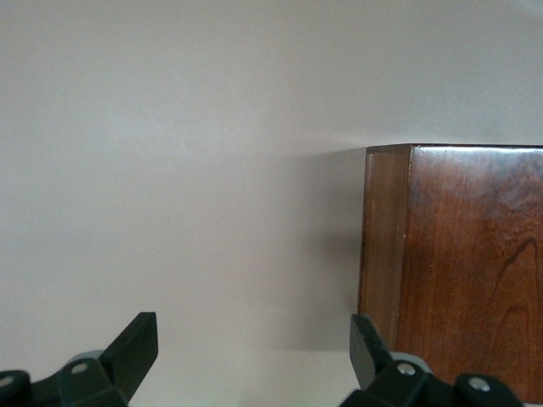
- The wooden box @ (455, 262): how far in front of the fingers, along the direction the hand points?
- ~24.9 centimeters
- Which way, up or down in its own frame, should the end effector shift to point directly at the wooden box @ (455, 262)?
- Down
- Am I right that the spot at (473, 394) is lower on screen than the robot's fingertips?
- Yes
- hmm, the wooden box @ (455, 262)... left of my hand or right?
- Right
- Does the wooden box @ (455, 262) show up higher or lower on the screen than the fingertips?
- Higher
